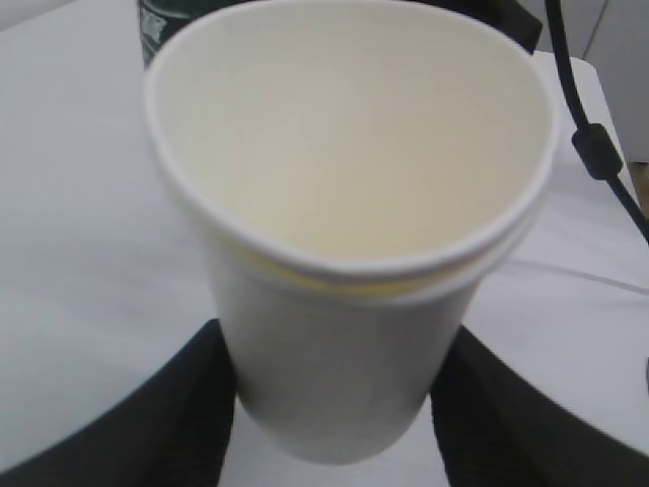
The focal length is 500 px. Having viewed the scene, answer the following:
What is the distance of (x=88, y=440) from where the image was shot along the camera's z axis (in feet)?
0.236

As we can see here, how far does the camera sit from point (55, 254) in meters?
0.272

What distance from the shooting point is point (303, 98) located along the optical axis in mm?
101

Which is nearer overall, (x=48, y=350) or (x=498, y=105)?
(x=498, y=105)

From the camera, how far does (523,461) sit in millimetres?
68

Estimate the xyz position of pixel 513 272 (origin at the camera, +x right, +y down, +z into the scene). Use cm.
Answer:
(10.8, 2.6, 28.6)

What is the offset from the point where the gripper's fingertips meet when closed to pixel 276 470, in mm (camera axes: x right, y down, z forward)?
(-21, 61, 71)

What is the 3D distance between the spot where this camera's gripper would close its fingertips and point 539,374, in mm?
155

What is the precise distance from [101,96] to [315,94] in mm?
366

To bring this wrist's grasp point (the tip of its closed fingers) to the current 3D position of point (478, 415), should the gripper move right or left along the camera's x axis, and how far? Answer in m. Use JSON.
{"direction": "right", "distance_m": 0.025}

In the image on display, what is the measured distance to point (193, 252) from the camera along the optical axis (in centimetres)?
27.8

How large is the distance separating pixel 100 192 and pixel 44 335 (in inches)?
4.36

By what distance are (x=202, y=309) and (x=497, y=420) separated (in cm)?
19.0

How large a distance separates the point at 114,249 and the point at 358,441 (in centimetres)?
21.3

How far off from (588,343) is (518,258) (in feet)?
0.203

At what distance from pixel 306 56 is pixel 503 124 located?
1.53 inches

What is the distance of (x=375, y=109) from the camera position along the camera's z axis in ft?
0.337

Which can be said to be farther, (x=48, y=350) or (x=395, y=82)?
(x=48, y=350)

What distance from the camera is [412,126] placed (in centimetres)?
10.1

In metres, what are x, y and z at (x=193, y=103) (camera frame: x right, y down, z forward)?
(-0.022, -0.021, 0.084)

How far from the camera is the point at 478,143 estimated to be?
9.2cm

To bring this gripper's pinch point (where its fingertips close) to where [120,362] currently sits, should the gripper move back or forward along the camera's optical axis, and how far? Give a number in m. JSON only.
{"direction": "forward", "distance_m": 0.102}

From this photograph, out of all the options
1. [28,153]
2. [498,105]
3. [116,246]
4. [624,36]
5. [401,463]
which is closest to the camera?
[498,105]

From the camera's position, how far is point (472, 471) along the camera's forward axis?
0.092m

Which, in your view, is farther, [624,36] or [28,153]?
[624,36]

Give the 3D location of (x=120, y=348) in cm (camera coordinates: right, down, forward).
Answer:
(-9.3, 5.5, 22.8)

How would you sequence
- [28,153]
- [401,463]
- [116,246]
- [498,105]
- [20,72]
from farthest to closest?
[20,72] → [28,153] → [116,246] → [401,463] → [498,105]
